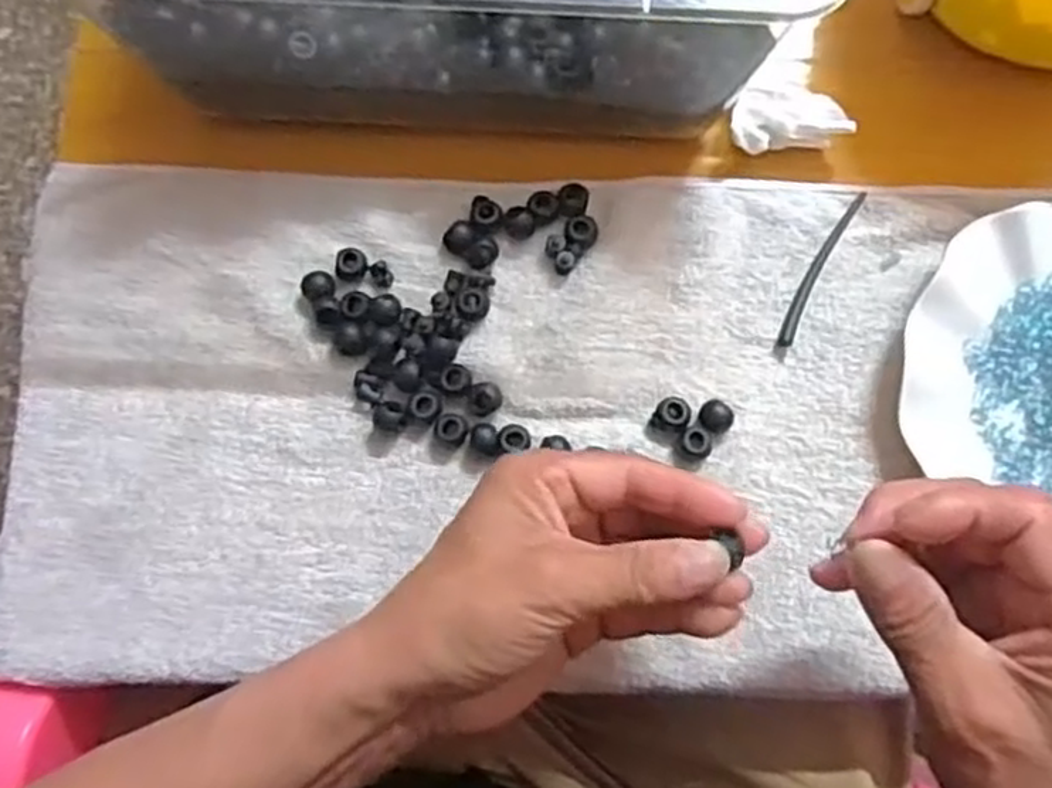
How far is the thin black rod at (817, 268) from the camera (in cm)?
43.9
